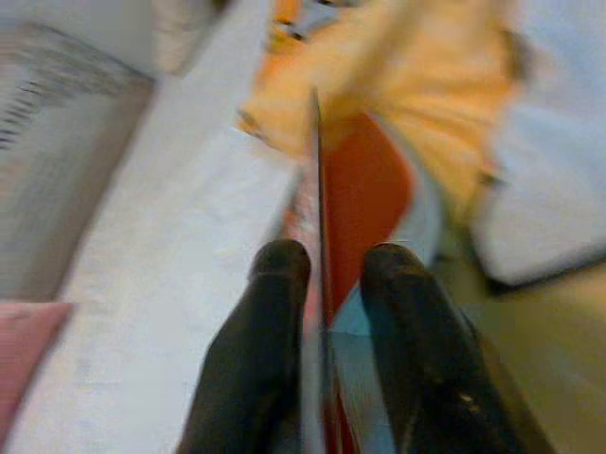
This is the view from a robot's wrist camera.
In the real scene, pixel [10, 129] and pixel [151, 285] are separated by 833 mm, point to point.
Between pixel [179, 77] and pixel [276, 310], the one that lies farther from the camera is pixel [179, 77].
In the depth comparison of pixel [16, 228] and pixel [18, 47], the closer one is pixel [16, 228].
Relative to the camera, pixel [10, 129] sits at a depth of 995 mm.
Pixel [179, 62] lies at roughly 1005 mm from the camera.
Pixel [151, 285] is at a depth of 480 mm.
